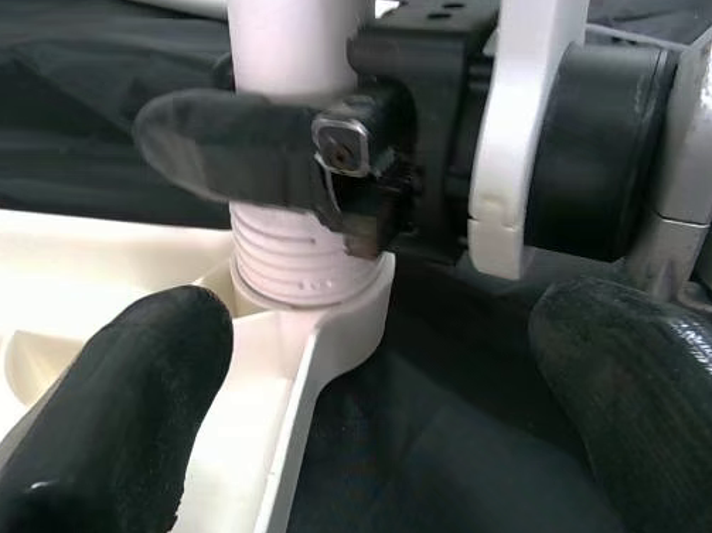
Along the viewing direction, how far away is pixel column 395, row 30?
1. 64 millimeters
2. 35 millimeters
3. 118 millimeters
3
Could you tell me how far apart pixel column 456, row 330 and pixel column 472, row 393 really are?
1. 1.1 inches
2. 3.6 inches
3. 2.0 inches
1
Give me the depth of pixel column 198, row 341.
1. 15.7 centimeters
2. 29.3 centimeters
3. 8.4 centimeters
3
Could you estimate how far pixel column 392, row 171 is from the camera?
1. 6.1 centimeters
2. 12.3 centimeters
2
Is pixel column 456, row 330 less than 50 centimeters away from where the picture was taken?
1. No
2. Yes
2
